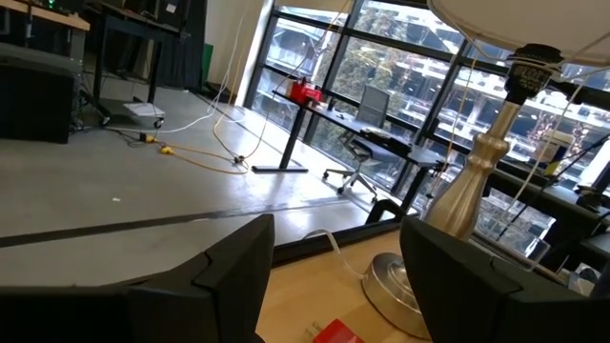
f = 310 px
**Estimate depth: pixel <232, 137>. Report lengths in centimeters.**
Roughly 362 cm.

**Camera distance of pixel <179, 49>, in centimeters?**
Roughly 425 cm.

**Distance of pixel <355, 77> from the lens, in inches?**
Roughly 158 in.

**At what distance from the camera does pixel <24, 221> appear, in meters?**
Roughly 1.43 m.

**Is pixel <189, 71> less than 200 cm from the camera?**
No.

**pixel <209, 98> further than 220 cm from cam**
Yes.

